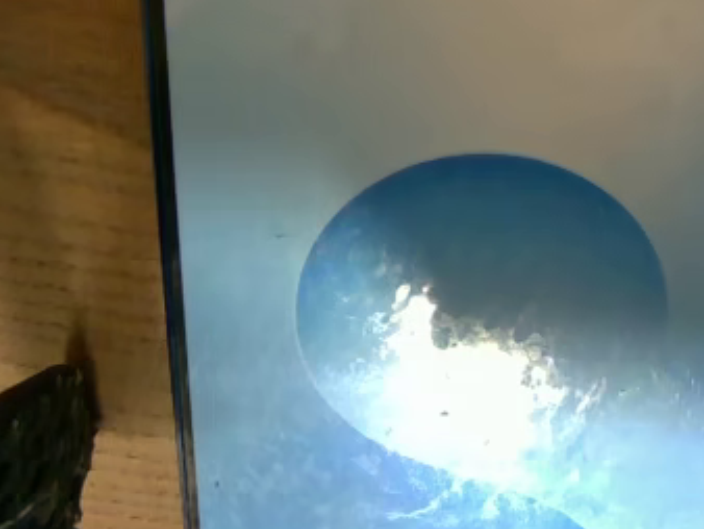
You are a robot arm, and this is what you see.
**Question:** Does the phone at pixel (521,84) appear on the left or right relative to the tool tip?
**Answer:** It's right for the phone.

